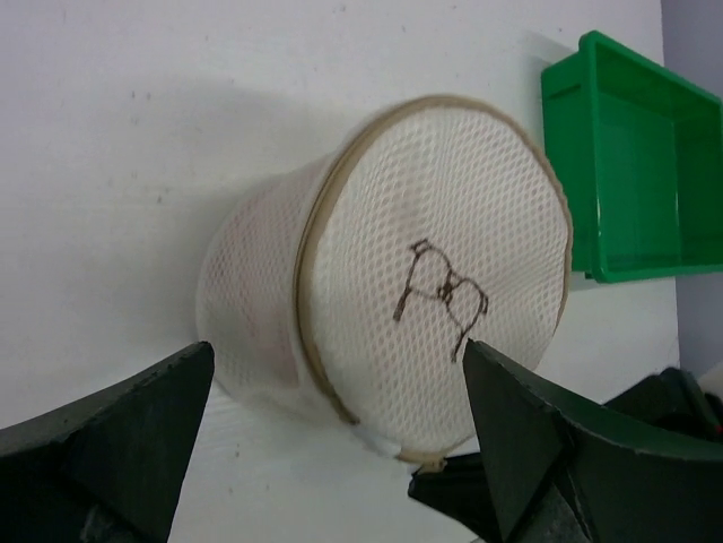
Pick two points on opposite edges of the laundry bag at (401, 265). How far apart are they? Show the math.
Real size ≈ 19.3 cm
Edges: (240, 203), (556, 325)
Size in pixels = sqrt((556 - 240)^2 + (325 - 203)^2) = 339 px
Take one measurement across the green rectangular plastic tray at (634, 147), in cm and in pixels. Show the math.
Real size ≈ 24.1 cm
Edges: (628, 49), (642, 278)
Size in pixels = sqrt((642 - 628)^2 + (278 - 49)^2) = 229 px
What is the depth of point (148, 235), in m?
0.244
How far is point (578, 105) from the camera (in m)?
0.428
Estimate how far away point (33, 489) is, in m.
0.065
